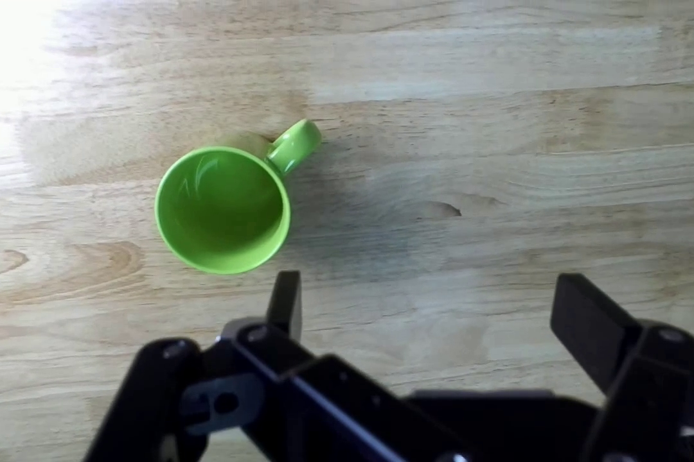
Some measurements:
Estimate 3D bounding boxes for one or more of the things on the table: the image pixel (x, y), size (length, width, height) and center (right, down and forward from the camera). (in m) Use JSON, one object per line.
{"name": "green mug", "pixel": [223, 208], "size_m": [0.111, 0.087, 0.095], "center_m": [-0.079, -0.038, 0.342]}

